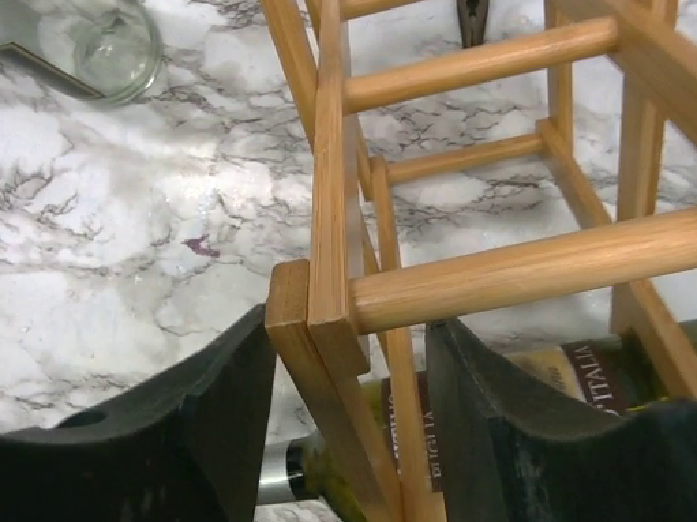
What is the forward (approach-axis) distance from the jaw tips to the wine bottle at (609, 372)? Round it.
2 cm.

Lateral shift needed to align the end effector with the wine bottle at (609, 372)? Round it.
10 cm right.

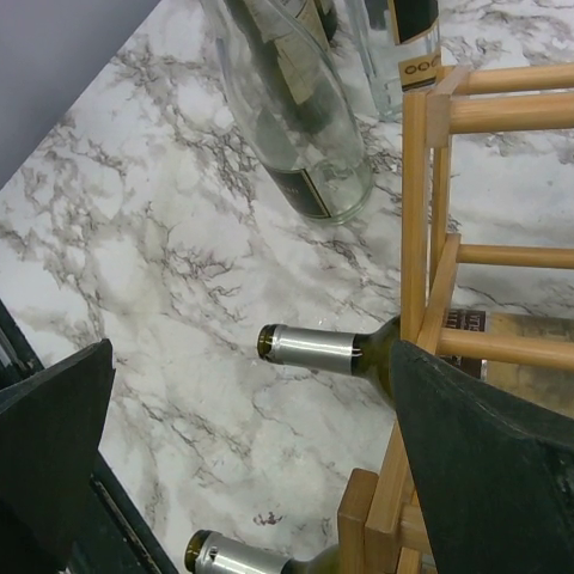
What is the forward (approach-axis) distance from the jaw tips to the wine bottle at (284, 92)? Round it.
20 cm.

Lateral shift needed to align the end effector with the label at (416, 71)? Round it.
13 cm right.

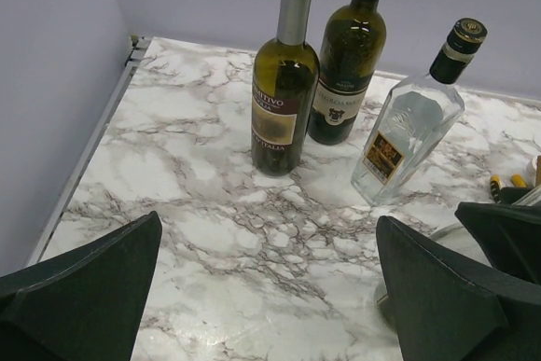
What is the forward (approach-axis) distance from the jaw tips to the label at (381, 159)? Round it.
23 cm.

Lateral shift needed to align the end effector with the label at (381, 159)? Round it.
13 cm right.

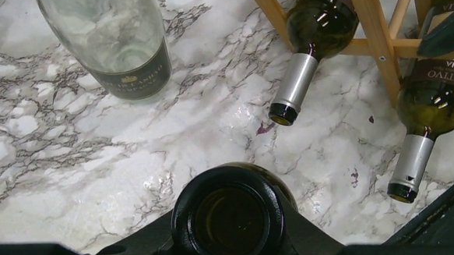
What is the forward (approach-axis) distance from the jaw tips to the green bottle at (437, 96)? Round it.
16 cm.

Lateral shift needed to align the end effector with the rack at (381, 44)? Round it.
14 cm right.

